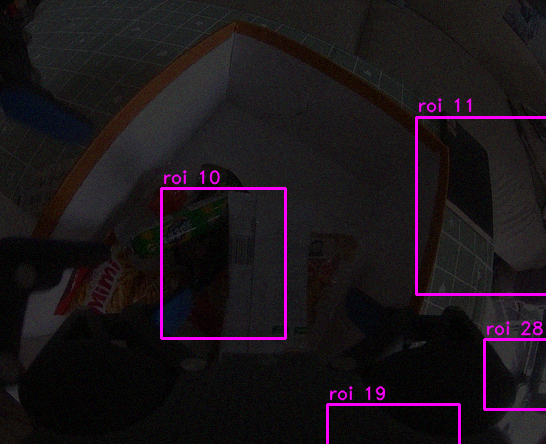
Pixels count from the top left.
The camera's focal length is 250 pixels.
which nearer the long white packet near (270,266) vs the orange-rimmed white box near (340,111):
long white packet
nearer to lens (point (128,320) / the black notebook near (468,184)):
point (128,320)
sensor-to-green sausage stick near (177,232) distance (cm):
17
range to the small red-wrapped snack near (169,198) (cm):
18
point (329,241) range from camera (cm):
21
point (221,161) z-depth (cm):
25
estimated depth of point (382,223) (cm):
23
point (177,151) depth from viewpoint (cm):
23
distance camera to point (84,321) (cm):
7
